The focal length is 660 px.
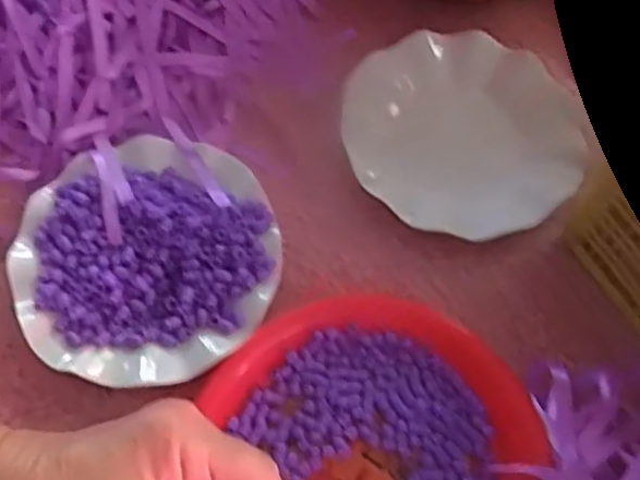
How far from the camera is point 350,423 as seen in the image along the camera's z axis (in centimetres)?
44.2

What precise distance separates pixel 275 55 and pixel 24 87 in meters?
0.21

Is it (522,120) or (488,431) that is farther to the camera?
(522,120)

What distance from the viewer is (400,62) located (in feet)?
1.86

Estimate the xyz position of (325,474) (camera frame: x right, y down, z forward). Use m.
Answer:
(0.004, 0.152, 0.433)

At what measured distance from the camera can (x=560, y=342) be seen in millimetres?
476

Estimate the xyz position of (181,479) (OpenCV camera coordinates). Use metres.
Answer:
(-0.057, 0.099, 0.275)

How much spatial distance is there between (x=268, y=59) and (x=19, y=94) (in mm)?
205

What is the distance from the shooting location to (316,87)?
0.57 meters

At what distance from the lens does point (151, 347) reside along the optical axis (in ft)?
1.48

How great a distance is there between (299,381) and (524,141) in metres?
0.27

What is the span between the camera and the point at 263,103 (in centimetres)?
56.3

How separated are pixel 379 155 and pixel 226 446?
31.1 cm

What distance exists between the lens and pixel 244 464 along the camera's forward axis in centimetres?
28.2

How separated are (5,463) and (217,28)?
0.40 m

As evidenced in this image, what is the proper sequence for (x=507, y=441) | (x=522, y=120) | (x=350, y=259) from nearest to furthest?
(x=507, y=441)
(x=350, y=259)
(x=522, y=120)

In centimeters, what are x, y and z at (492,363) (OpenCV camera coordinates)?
(11.7, 8.4, 45.2)

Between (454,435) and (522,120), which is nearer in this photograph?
(454,435)

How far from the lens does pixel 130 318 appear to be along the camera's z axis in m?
0.46

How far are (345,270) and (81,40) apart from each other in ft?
0.92

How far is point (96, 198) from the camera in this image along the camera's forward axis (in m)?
0.48

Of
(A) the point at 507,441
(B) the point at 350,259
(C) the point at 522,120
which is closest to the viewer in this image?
(A) the point at 507,441
